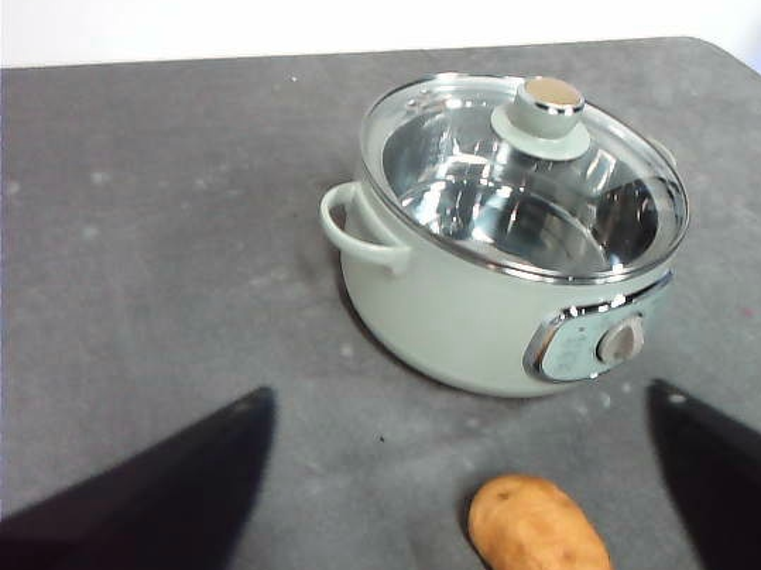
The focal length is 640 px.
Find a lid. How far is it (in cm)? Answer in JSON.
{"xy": [613, 206], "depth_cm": 53.2}
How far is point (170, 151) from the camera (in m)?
0.599
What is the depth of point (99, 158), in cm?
57.2
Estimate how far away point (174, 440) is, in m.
0.105
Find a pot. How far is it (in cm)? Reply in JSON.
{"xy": [510, 237], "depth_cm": 56.9}
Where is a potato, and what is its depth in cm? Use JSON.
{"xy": [544, 552], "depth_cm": 34.7}
